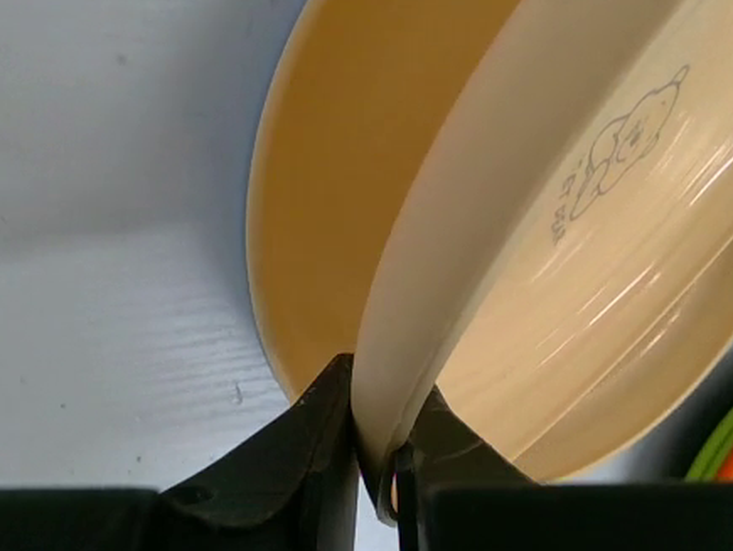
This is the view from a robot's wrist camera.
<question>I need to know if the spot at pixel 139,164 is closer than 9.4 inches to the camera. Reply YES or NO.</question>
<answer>YES</answer>
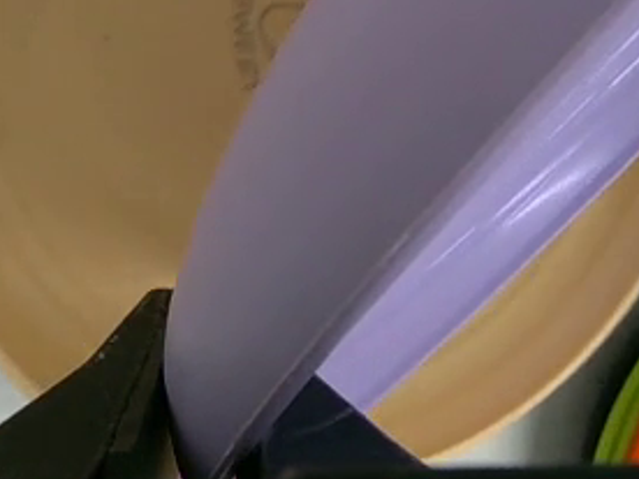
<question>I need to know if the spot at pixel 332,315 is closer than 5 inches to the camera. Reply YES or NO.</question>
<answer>YES</answer>
